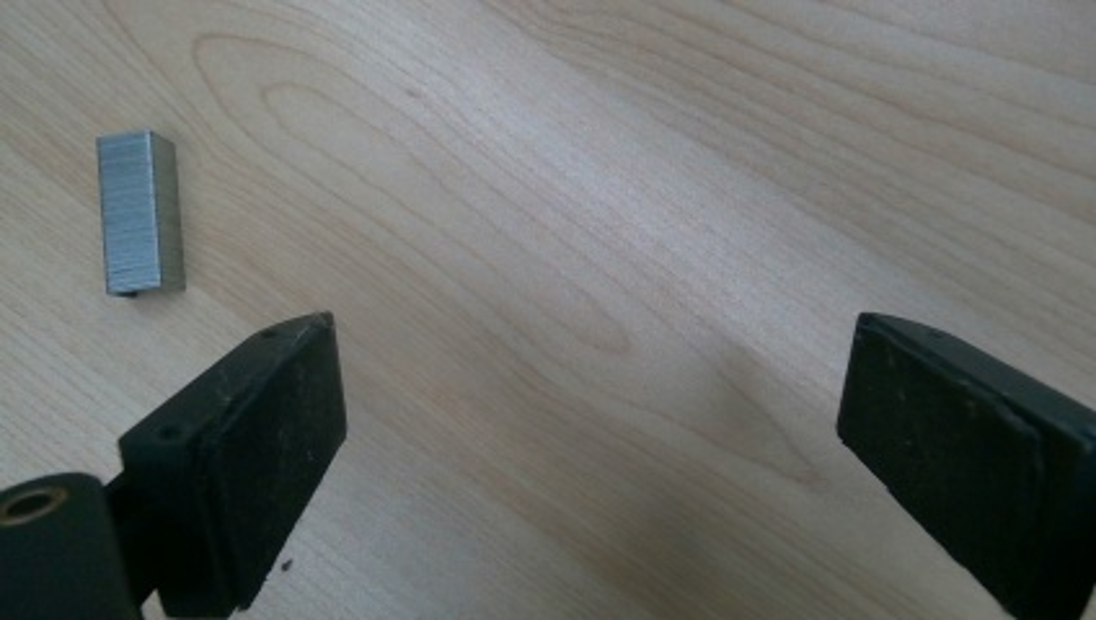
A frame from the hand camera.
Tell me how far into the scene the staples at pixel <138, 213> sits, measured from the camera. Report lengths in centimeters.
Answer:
12
